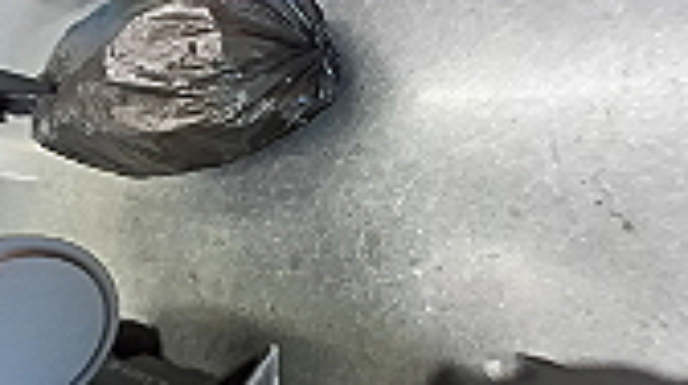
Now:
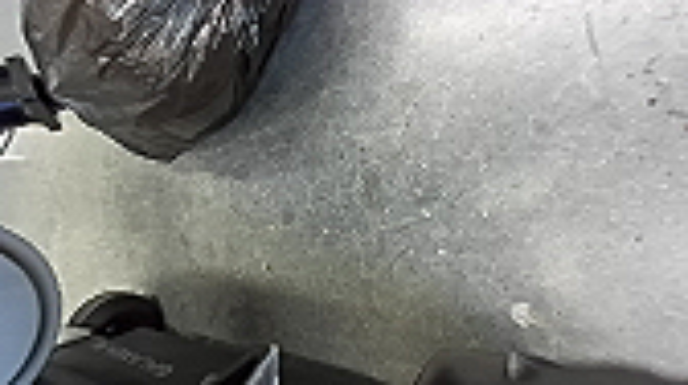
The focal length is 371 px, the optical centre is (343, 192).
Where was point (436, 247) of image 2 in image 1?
[424, 304]
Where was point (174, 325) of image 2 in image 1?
[170, 357]
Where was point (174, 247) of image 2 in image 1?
[182, 280]
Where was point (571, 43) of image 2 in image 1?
[539, 150]
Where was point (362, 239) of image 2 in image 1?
[360, 290]
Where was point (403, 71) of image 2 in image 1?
[406, 152]
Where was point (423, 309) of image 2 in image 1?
[410, 358]
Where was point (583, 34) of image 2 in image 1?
[548, 145]
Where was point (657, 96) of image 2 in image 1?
[602, 199]
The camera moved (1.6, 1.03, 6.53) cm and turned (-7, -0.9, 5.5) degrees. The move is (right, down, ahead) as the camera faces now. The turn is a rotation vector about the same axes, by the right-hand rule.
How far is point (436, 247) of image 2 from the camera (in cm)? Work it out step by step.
In image 1: (424, 304)
Lens distortion: small
With the camera's turn undone = (424, 304) rotated by (7, 0.9, -5.5) degrees = (436, 248)
Disparity in y = 248 − 247 = 1 px, too small to triangulate
Depth ≈ 34.2 cm
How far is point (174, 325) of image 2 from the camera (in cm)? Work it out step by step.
In image 1: (170, 357)
Lens distortion: small
With the camera's turn undone = (170, 357) rotated by (7, 0.9, -5.5) degrees = (199, 319)
Disparity in x = 199 − 174 = 25 px
Pixels from centre = 199 − 343 = -144 px
Depth = (focal length × move right − pixels from centre × move ahead) / disparity = (371 × 1.6 − (-144) × 6.53) / 25 = (593.6 − (-940.32)) / 25 = 1533.92 / 25 = 61.4 cm
